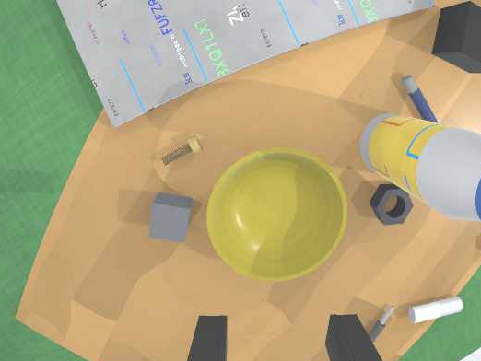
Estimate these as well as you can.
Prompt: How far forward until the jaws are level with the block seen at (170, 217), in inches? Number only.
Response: 4.2

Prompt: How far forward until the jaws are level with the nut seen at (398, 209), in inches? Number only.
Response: 5.2

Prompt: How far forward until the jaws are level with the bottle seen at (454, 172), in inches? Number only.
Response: 1.4

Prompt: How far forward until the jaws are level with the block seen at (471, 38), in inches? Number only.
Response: 4.1

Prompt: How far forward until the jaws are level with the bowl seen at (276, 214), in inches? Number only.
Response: 5.1

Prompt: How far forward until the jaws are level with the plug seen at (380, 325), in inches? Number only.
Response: 5.1

